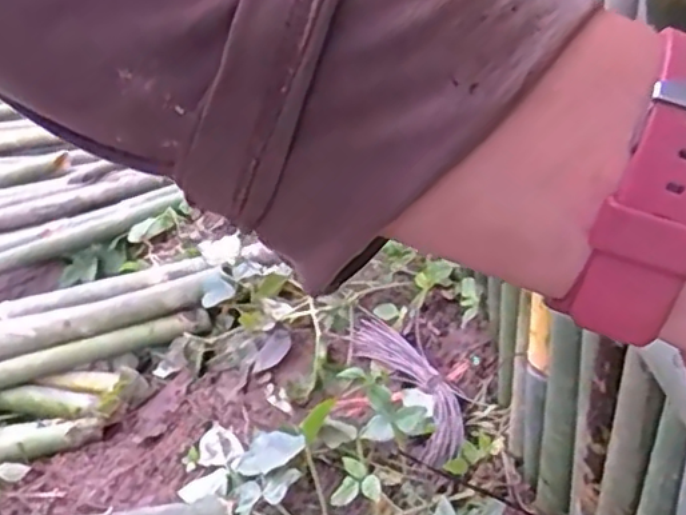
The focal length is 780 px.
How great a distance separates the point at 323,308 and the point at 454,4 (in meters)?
1.134

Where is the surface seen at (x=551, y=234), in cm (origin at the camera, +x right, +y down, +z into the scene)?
(4.5, -0.5, 16.5)

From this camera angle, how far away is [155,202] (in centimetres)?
189.9

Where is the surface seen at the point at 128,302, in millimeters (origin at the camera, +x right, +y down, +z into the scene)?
(-393, 82, 1441)

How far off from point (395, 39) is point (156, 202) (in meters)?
1.788

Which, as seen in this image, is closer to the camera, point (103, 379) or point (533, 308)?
point (533, 308)

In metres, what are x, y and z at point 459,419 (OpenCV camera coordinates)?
(0.160, 0.222, 1.055)

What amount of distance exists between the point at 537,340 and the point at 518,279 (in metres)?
0.661

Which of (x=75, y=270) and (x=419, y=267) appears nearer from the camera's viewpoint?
(x=419, y=267)

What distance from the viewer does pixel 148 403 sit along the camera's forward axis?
134.8 centimetres

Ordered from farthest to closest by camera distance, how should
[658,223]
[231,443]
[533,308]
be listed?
[231,443]
[533,308]
[658,223]

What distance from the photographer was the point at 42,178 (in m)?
2.118

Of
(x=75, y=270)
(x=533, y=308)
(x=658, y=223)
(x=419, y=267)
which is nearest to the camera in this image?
(x=658, y=223)

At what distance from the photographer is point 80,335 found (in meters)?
1.449

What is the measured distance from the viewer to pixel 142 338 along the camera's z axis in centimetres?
143.1

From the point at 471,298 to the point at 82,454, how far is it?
26.48 inches

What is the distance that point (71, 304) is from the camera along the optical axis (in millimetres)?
1494

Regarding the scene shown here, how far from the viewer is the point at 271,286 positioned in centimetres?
143.6

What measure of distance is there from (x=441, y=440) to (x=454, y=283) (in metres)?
0.322

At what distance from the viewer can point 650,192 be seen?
156 millimetres

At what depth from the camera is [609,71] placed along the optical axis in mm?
162

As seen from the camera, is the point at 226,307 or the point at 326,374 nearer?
the point at 326,374

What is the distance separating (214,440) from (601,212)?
110.9 centimetres
